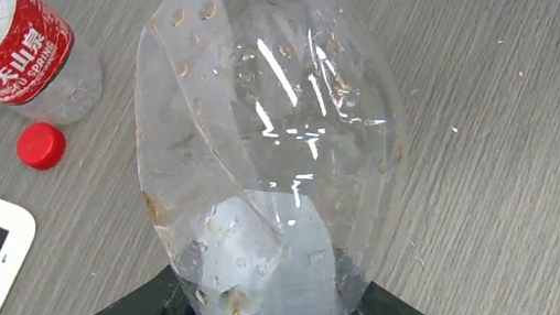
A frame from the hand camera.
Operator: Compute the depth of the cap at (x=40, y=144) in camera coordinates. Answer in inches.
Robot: about 12.6in
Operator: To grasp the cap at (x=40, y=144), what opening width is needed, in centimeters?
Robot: about 3.3cm
